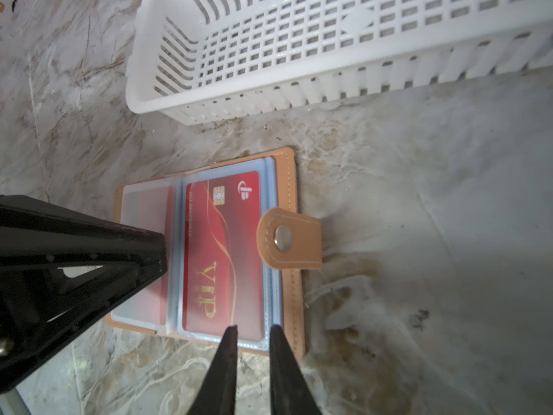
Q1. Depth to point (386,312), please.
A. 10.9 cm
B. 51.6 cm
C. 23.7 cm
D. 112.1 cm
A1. A

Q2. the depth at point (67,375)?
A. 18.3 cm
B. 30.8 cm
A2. A

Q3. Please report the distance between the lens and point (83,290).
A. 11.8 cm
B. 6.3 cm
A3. A

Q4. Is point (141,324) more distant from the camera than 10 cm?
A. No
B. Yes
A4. B

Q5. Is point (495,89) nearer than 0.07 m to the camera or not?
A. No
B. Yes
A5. A

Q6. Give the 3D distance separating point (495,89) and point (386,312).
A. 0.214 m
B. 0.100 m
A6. B

